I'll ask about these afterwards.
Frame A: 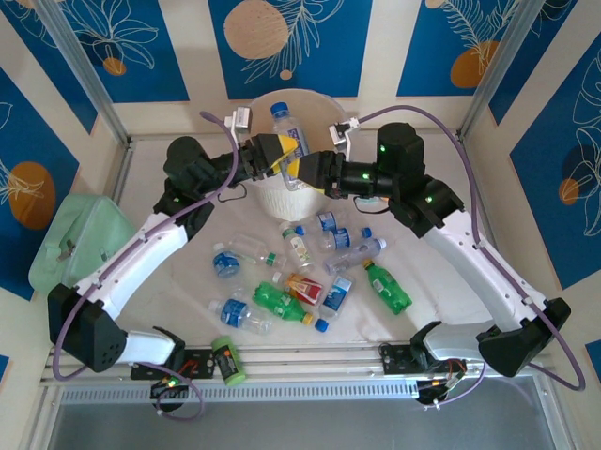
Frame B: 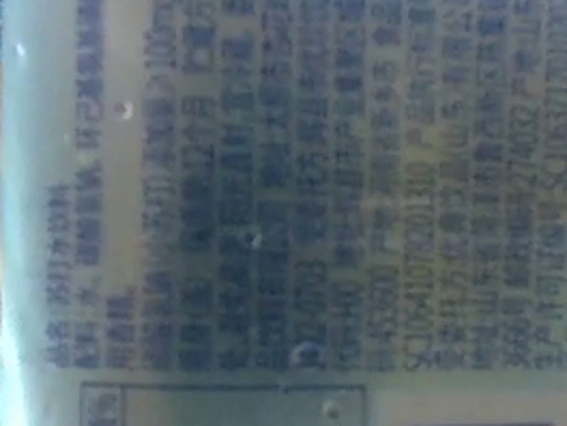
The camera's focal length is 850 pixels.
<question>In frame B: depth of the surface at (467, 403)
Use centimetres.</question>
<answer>6.0cm.</answer>
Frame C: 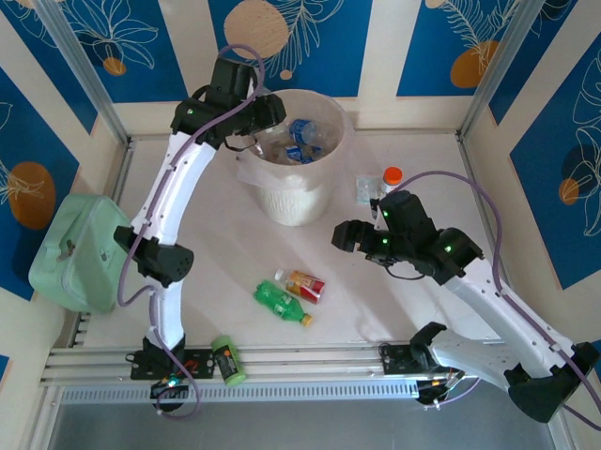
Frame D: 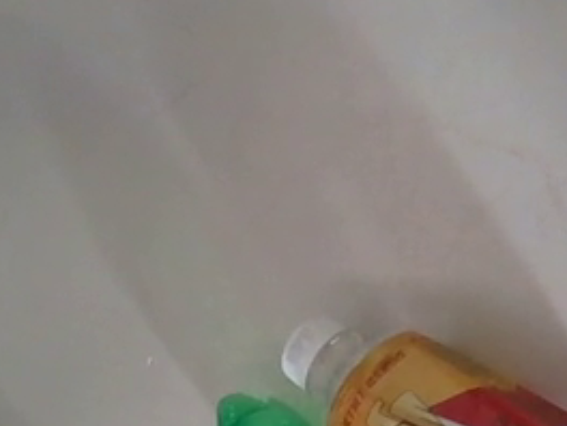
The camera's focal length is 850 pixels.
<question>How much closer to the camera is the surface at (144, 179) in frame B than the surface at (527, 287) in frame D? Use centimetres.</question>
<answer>25.7cm.</answer>
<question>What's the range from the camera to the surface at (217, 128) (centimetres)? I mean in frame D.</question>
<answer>43.0cm.</answer>
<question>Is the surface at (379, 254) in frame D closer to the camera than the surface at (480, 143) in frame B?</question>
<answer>Nope.</answer>
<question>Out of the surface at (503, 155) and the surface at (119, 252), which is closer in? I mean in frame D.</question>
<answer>The surface at (503, 155).</answer>
